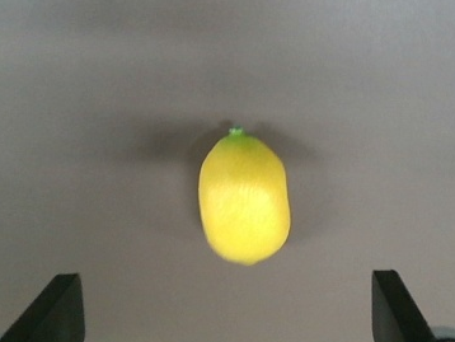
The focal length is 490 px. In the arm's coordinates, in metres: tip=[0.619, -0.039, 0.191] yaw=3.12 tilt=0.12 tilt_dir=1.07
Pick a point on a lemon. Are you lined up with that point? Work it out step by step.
Lemon: at (242, 178)
Spot straight below the gripper: (258, 123)
Gap right in the picture ≈ -0.008 m
Gap up in the picture ≈ -0.019 m
Picture right, in the arm's axes = (cos(yaw), sin(yaw)) = (cos(3.12), sin(3.12)) = (-1.000, 0.022)
Picture up, in the arm's axes = (-sin(yaw), cos(yaw)) = (-0.022, -1.000)
Move = gap right · picture right + gap up · picture up = -0.008 · (-1.000, 0.022) + (-0.019) · (-0.022, -1.000) = (0.008, 0.019) m
Target = tip + move = (0.619, -0.039) + (0.008, 0.019) = (0.627, -0.020) m
Distance to move = √(0.008² + 0.019²) = 0.021 m
Lined up (within 0.02 m)? 0.021 ≥ 0.02, so no
